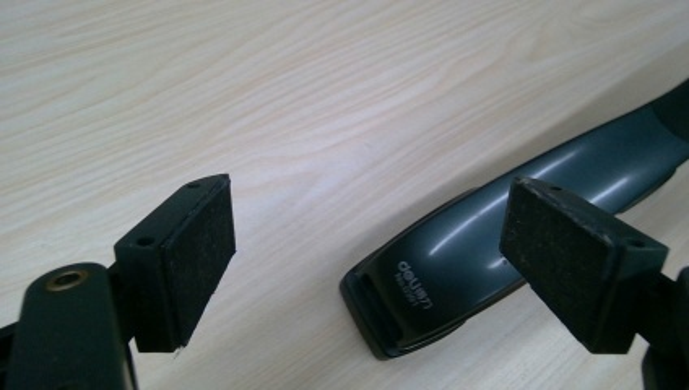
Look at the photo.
**Question:** ok so the spot at <195, 286> and the spot at <294, 142>, which one is further away from the camera in this shot
Answer in a sentence.
**Answer:** Depth comparison of the spot at <195, 286> and the spot at <294, 142>: the farther is the spot at <294, 142>.

**Question:** ok so the spot at <329, 47> and the spot at <86, 228>, which one is further away from the camera in this shot
Answer in a sentence.
**Answer:** Depth comparison of the spot at <329, 47> and the spot at <86, 228>: the farther is the spot at <329, 47>.

**Question:** How far does the spot at <8, 194> lie from the point of view of this shot? Answer in a sentence.
**Answer:** The distance from the camera to the spot at <8, 194> is 191 mm.

**Question:** Let me know the depth of the spot at <283, 93>. Answer in a sentence.
**Answer:** Judging by eye, the spot at <283, 93> is 242 mm from the camera.

